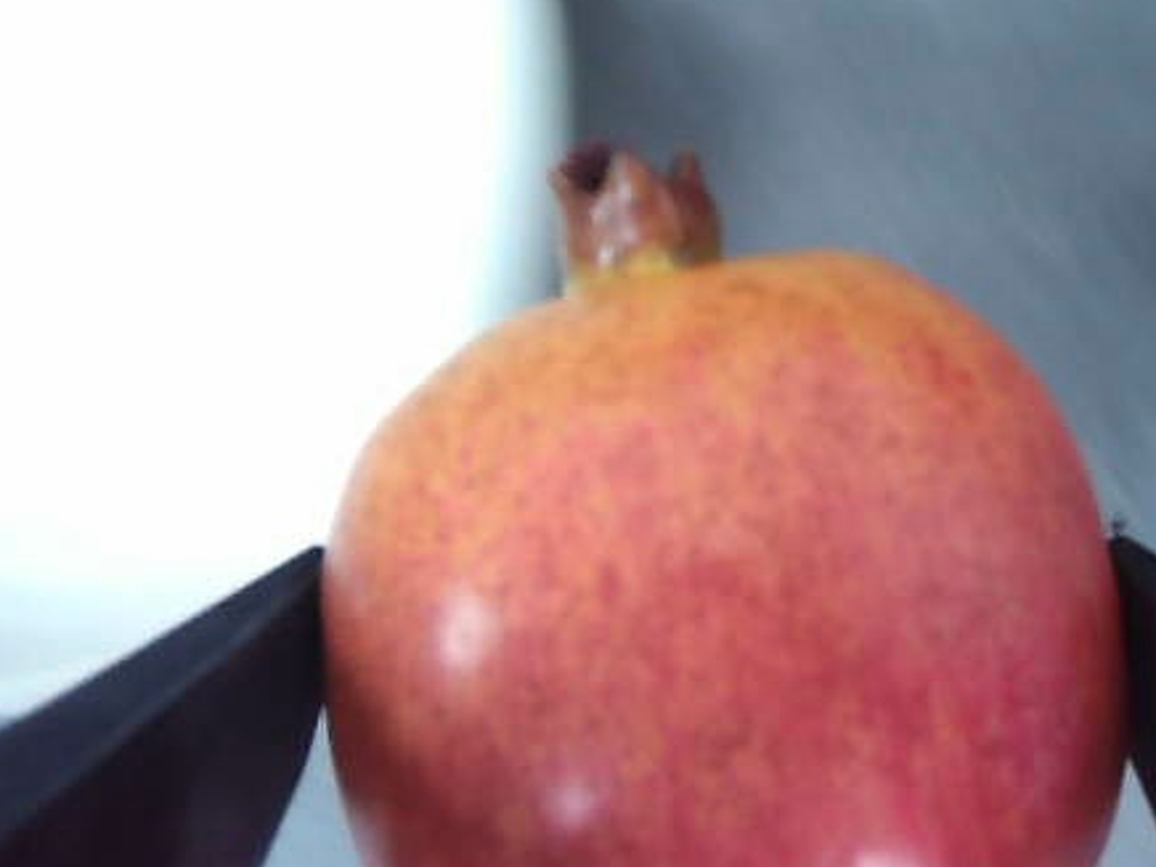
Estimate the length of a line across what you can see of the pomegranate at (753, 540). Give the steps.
Actual size ≈ 7.1 cm
Endpoints: (332, 540), (1104, 540)
Size in pixels = 1104 - 332 = 772 px
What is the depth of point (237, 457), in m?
0.212
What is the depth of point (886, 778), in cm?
8.9
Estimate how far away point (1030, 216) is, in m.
0.202
